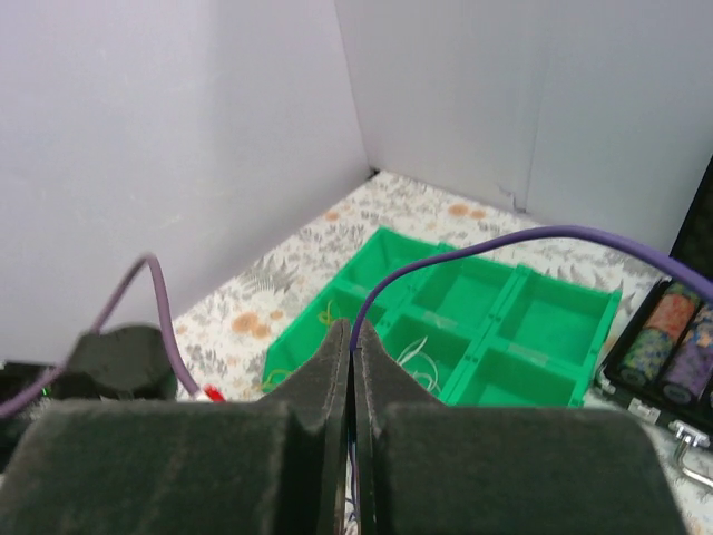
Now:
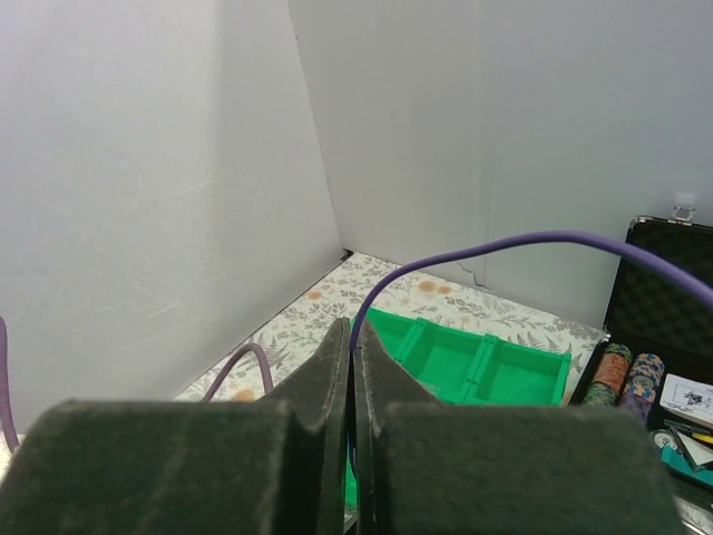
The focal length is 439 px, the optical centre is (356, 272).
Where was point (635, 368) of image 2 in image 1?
[703, 313]
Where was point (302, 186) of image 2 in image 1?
[321, 90]
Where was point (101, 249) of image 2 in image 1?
[86, 152]
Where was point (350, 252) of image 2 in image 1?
[376, 170]
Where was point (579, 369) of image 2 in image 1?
[630, 311]
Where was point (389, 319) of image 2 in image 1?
[411, 245]
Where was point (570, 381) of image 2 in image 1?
[617, 325]
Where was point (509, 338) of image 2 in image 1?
[548, 271]
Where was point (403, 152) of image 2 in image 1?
[437, 44]
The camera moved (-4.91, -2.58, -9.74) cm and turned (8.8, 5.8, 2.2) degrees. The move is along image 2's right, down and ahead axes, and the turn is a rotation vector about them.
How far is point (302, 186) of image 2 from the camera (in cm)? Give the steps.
In image 1: (321, 90)
Lens distortion: small
Corrected for the turn = (321, 90) rotated by (-8.8, -5.8, -2.2) degrees = (273, 165)
Parallax in x = 273 - 302 = -29 px
Pixels from centre = 273 - 356 = -83 px
Depth = (focal length * move right - pixels from centre * move ahead) / parallax = (439 * (-4.91) - (-83) * (-9.74)) / (-29) = (-2155.49 - 808.42) / (-29) = -2963.91 / (-29) = 102.2 cm
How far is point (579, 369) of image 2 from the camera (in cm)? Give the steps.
In image 1: (630, 311)
Lens distortion: small
Corrected for the turn = (630, 311) rotated by (-8.8, -5.8, -2.2) degrees = (580, 367)
Parallax in y = 367 - 369 = -2 px, too small to triangulate
Depth: about 73.0 cm
